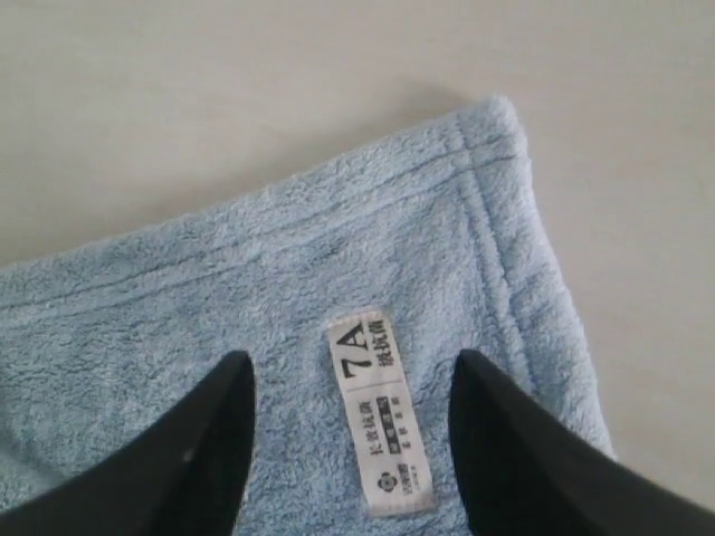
Prompt: If a printed copy of the photo were rotated by 180 degrees once, where would the towel located at [225, 290] be, left or right?
Response: Right.

Prompt: Would swinging the camera right bring the towel located at [225, 290] closer to the middle of the image?
Response: No.

